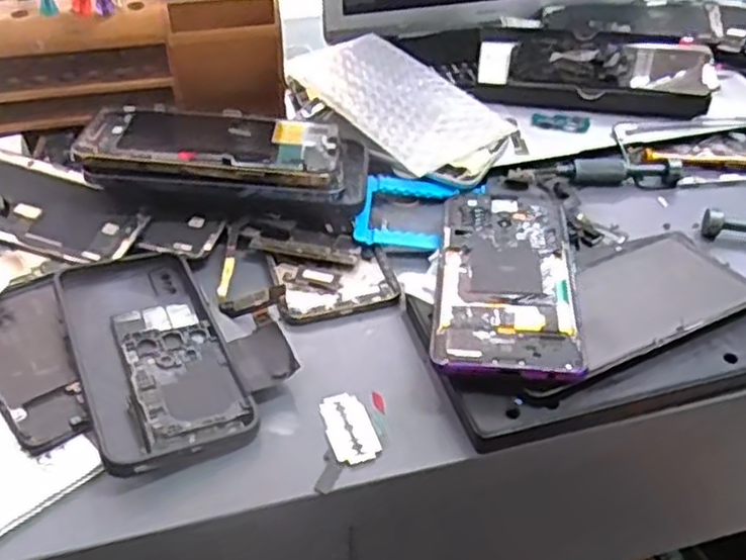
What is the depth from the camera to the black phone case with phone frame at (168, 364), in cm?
38.7
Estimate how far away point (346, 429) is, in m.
0.355
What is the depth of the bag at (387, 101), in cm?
56.7
